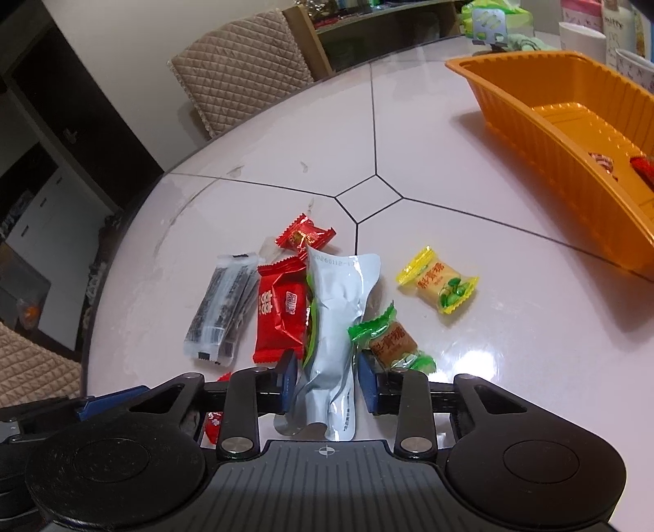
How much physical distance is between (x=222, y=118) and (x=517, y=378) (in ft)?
3.727

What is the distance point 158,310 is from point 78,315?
6.876 feet

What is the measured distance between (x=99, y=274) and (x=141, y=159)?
1123 millimetres

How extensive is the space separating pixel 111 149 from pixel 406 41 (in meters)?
2.551

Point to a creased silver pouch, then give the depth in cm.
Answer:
(337, 311), 14.3 cm

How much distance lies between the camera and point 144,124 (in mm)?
1023

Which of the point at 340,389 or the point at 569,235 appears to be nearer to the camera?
the point at 340,389

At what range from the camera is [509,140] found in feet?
0.753

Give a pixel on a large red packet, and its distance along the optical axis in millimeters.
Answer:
(280, 314), 180 millimeters

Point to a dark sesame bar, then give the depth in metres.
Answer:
(223, 307), 0.207 metres

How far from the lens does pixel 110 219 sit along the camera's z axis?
237.3cm

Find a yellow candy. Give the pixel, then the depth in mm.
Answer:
(439,282), 172 mm

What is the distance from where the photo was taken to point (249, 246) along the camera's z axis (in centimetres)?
27.4

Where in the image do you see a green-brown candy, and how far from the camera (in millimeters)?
[392, 344], 150 millimeters

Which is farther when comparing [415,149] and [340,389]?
[415,149]

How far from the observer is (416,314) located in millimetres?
182

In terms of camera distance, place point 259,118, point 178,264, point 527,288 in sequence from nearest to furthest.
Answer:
point 527,288 < point 178,264 < point 259,118

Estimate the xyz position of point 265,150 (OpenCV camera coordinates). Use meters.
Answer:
(-0.084, -0.178, 0.381)

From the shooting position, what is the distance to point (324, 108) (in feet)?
1.311

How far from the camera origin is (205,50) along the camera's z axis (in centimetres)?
76.0

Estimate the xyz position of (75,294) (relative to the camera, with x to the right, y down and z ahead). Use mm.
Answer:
(-1831, 90, 1665)

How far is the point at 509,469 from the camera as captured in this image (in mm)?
44

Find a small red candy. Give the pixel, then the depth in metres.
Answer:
[305,235], 0.226 metres
